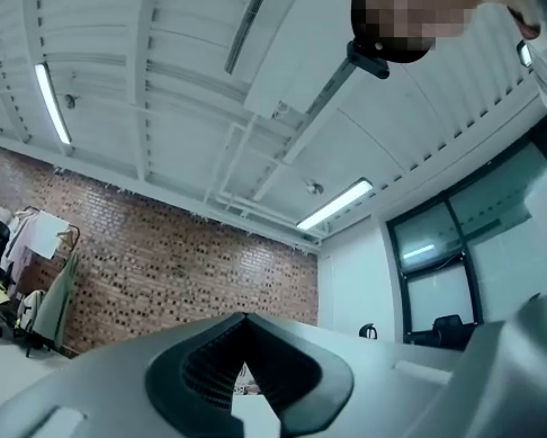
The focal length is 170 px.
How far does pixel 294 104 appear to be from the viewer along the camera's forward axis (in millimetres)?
1229

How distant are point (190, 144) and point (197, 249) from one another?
139.9 centimetres

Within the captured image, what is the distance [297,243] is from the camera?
9.950 feet

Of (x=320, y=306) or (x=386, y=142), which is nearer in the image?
(x=386, y=142)

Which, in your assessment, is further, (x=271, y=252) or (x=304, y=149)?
(x=271, y=252)

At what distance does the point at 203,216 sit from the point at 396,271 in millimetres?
2892

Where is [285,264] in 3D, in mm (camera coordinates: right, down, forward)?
(211, 755, 2813)

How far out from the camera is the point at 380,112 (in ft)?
4.82

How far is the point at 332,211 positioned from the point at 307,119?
112.0 cm

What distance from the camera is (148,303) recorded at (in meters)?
1.51

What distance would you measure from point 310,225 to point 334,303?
130.4 cm

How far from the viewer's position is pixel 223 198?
7.681ft

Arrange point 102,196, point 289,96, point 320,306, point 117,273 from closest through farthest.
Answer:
1. point 289,96
2. point 117,273
3. point 102,196
4. point 320,306

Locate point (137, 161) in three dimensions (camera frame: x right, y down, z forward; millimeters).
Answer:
(-1817, -841, 1830)

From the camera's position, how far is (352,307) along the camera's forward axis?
2.19 meters

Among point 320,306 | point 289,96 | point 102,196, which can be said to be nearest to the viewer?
point 289,96

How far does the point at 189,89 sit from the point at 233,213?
6.022 ft

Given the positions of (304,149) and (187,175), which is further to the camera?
(187,175)

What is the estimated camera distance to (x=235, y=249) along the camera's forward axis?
246.0 centimetres

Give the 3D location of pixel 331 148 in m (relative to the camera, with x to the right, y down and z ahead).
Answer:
(0.675, -0.810, 1.889)

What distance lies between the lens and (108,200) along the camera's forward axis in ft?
5.66

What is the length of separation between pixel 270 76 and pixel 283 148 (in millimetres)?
906

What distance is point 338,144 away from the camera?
184.5 centimetres
